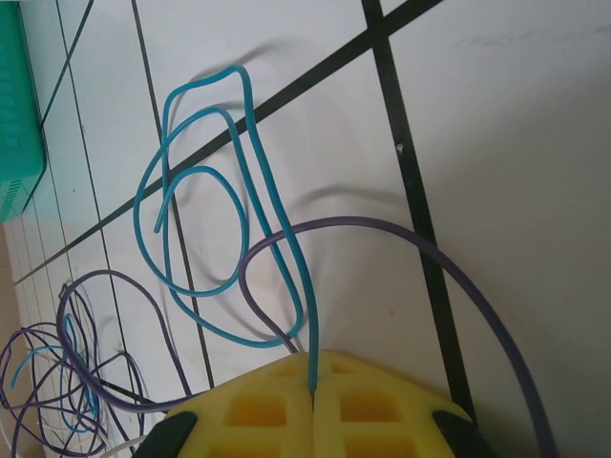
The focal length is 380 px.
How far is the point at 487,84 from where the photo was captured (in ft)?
0.194

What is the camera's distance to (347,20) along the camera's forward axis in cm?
7.6

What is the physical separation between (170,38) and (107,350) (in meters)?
0.198

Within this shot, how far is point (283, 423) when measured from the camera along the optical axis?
0.071m

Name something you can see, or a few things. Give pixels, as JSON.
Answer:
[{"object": "blue cable", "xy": [309, 353]}, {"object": "purple cable", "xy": [353, 221]}]

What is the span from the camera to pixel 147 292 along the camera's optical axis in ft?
0.574

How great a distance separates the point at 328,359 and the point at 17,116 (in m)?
0.318

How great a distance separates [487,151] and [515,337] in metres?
0.031

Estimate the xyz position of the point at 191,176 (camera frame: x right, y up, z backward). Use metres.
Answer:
(-0.040, 0.020, -0.131)

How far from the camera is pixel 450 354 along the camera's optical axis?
7.0cm

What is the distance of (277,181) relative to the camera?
99mm

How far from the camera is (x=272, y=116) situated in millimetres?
97

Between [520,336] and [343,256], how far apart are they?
0.125ft

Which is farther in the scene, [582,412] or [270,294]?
[270,294]

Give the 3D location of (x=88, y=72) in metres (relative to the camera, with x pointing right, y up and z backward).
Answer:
(-0.114, 0.084, -0.197)

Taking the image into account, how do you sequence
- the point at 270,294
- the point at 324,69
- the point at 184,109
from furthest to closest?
the point at 184,109 > the point at 270,294 > the point at 324,69

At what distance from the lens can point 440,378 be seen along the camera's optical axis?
72 millimetres

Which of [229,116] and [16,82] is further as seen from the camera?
[16,82]
